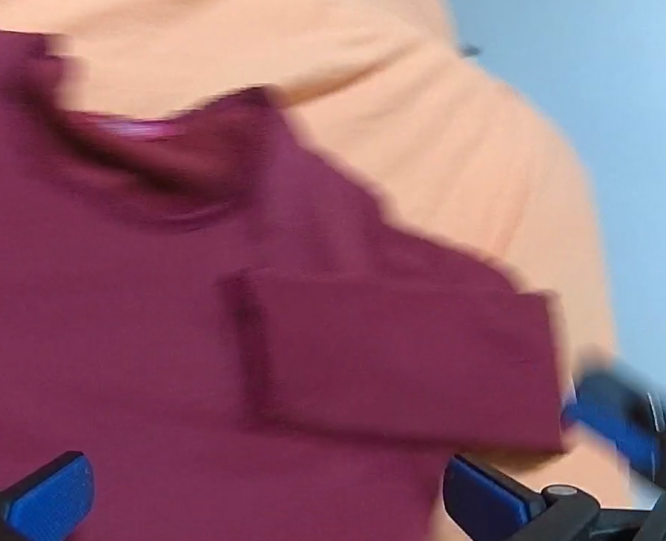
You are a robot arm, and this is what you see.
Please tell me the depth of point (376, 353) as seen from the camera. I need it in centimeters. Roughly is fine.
30 cm.

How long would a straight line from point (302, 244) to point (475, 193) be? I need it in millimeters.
200 mm.

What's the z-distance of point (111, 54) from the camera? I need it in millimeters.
285 mm.

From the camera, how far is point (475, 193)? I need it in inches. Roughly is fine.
17 in.

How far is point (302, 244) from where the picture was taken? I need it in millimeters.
305 mm.

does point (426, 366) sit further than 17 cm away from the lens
Yes.

